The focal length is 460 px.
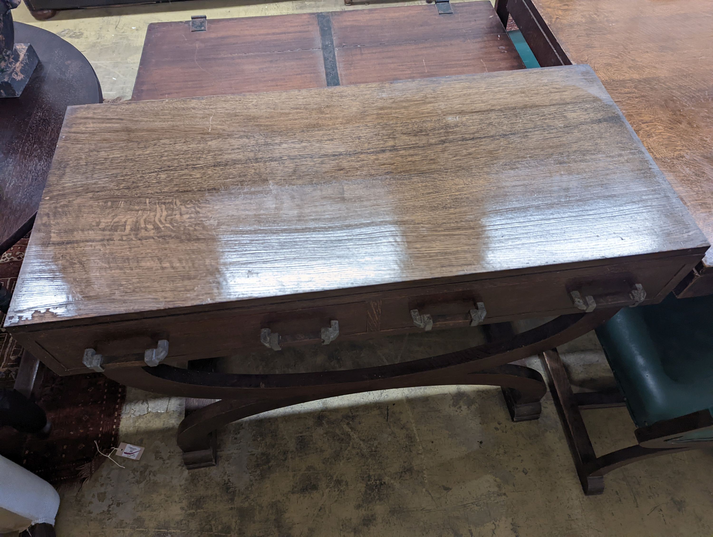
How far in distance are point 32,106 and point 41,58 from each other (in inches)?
10.6

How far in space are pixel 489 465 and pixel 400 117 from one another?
118 centimetres

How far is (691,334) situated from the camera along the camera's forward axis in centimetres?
122

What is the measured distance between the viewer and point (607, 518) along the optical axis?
1485 millimetres

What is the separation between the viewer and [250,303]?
84 centimetres

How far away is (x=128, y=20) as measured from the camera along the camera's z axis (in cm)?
302

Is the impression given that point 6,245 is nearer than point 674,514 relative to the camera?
Yes

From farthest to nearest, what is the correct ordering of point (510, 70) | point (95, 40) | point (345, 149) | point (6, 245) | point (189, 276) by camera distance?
1. point (95, 40)
2. point (510, 70)
3. point (6, 245)
4. point (345, 149)
5. point (189, 276)

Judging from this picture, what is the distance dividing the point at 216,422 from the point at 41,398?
2.55ft

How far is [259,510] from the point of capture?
1.50 metres

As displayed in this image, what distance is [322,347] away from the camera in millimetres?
1845

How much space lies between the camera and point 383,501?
151 cm

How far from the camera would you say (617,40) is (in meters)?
1.44

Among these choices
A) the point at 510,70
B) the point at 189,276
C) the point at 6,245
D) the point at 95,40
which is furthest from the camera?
the point at 95,40

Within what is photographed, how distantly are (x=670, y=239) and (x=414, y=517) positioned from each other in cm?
112

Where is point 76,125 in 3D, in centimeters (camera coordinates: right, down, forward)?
(-64, -33, 107)

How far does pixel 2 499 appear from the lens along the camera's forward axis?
125 cm

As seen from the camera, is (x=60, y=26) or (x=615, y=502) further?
(x=60, y=26)

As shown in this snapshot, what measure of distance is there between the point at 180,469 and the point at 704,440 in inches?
60.3

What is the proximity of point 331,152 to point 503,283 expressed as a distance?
46 centimetres

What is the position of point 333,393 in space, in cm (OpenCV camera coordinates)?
(-7, 37, 137)

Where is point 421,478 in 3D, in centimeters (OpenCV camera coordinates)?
(22, 70, 155)

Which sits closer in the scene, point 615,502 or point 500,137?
point 500,137
